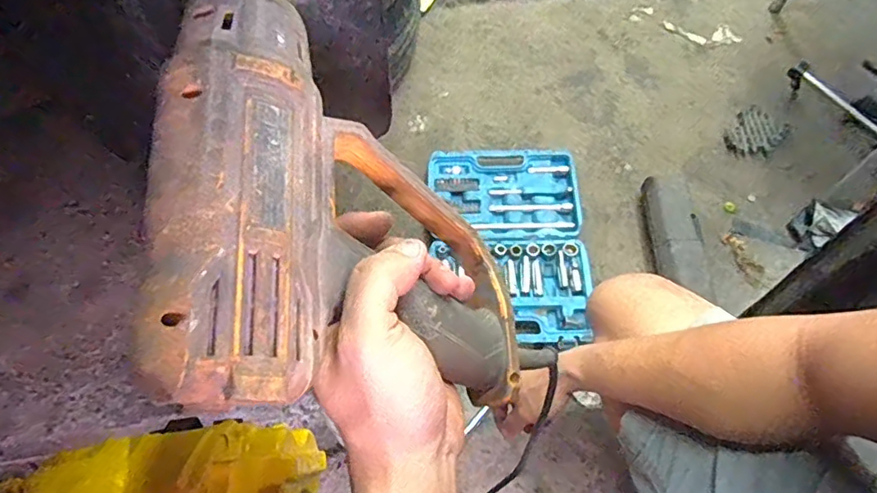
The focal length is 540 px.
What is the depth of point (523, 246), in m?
0.959
